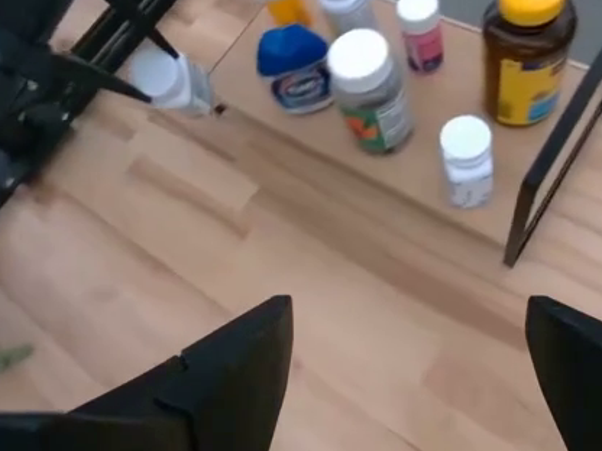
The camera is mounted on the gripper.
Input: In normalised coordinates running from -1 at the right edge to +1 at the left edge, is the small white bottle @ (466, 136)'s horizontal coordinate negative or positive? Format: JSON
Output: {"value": "negative"}
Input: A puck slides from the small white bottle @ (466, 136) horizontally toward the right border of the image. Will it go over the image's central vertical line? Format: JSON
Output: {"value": "no"}
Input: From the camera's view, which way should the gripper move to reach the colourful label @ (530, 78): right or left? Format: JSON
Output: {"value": "right"}
